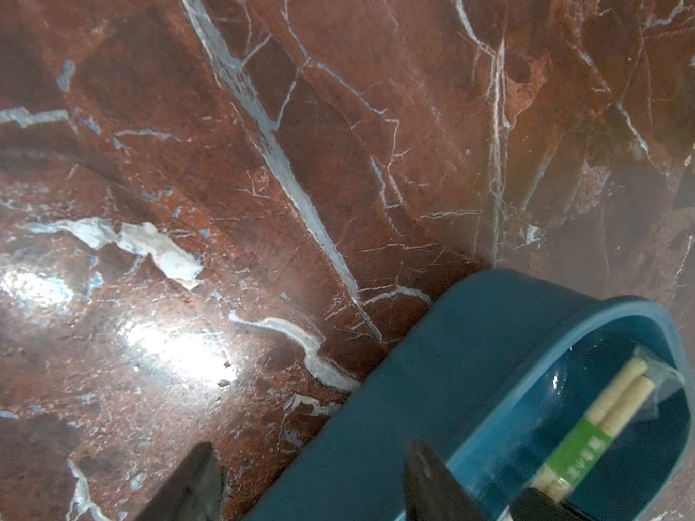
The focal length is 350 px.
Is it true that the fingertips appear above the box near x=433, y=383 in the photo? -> No.
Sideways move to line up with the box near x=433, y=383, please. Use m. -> I'd say 0.050 metres right.
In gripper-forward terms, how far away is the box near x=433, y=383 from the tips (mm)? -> Roughly 44 millimetres ahead of the tips.
